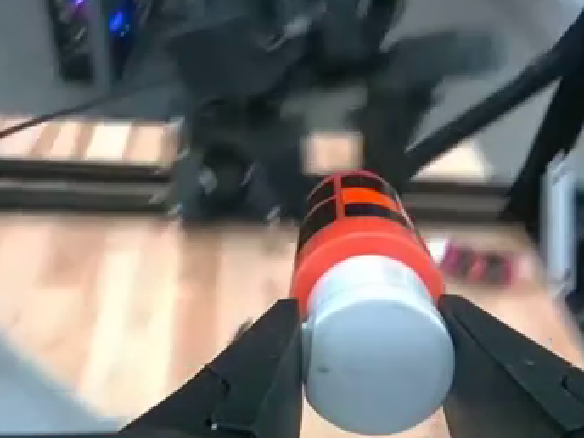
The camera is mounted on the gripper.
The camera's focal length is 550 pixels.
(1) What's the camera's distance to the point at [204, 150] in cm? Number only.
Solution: 59.5
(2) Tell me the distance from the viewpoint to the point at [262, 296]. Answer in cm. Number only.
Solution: 54.3
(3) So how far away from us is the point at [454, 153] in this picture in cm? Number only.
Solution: 74.2
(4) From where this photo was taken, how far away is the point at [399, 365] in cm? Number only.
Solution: 9.4
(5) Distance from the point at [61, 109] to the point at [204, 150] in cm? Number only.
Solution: 191.2
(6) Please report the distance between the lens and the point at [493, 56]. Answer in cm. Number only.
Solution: 24.6
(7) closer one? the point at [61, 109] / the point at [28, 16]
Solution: point at [61, 109]
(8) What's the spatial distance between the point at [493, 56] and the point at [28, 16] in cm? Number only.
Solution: 318.0
